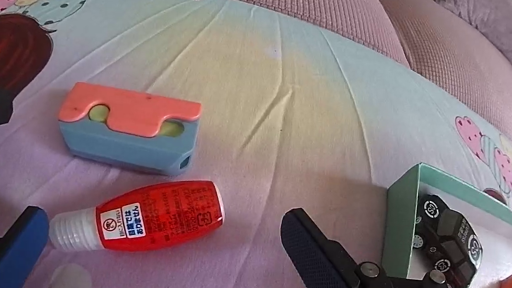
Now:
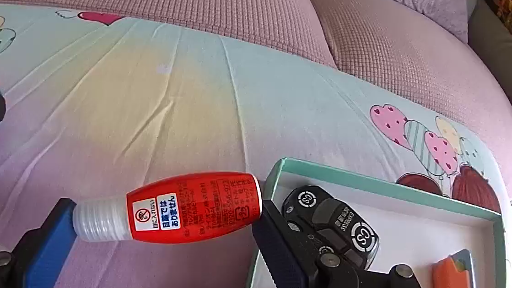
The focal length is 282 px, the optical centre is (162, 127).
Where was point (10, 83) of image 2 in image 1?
[85, 50]
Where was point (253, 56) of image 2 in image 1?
[354, 51]
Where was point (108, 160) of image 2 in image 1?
[226, 155]
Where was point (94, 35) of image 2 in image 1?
[184, 8]
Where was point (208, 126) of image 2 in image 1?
[330, 122]
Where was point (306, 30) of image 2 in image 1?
[386, 32]
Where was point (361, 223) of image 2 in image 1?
[473, 235]
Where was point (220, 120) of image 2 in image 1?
[341, 117]
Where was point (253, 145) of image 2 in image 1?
[374, 148]
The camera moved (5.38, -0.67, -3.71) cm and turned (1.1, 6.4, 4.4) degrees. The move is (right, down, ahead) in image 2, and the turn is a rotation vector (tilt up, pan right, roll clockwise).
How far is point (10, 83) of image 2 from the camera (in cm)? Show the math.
In image 1: (85, 50)
Lens distortion: too large to triangulate
Estimated depth ≈ 21.8 cm
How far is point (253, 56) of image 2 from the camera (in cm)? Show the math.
In image 1: (354, 51)
Lens distortion: too large to triangulate
Estimated depth ≈ 26.0 cm
